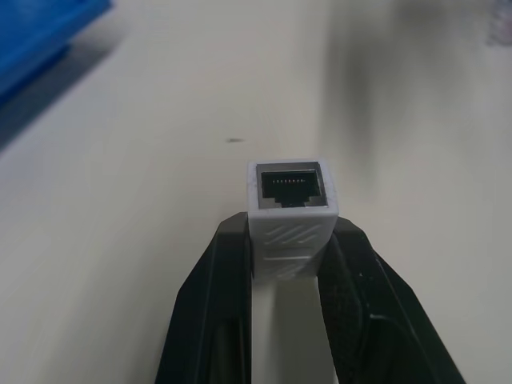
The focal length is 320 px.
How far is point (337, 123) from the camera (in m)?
0.147
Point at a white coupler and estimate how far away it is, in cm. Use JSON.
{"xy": [290, 210], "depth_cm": 7.4}
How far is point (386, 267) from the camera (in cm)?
6.8
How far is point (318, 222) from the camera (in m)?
0.075
